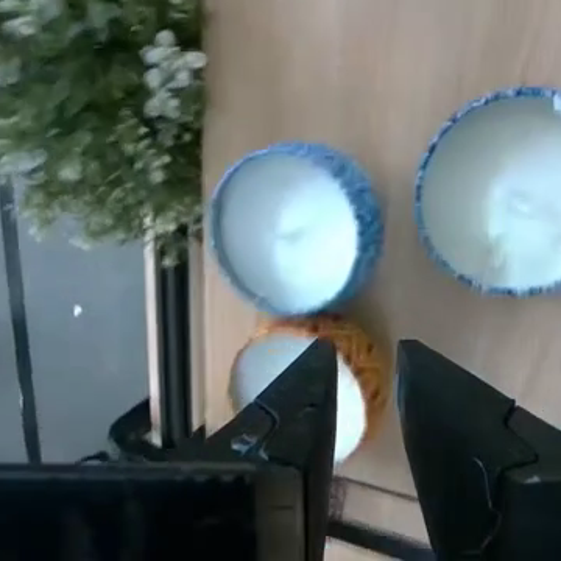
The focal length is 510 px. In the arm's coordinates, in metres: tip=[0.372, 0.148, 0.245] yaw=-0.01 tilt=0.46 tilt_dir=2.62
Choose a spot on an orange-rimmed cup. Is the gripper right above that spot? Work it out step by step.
Orange-rimmed cup: pixel (349, 346)
Where the gripper would land: (444, 306)
Gap right in the picture: about -0.028 m
Gap up in the picture: about -0.011 m
Picture right, in the arm's axes = (cos(yaw), sin(yaw)) = (cos(-0.01), sin(-0.01)) = (1.000, -0.010)
Picture up, in the arm's axes = (-sin(yaw), cos(yaw)) = (0.010, 1.000)
Move = gap right * picture right + gap up * picture up = -0.028 * (1.000, -0.010) + (-0.011) * (0.010, 1.000) = (-0.028, -0.011) m
New position = tip + move = (0.372, 0.148) + (-0.028, -0.011) = (0.344, 0.137) m
Distance to move = sqrt((-0.028)^2 + (-0.011)^2) = 0.030 m
Lined up (within 0.02 m)? 0.030 >= 0.02, so no
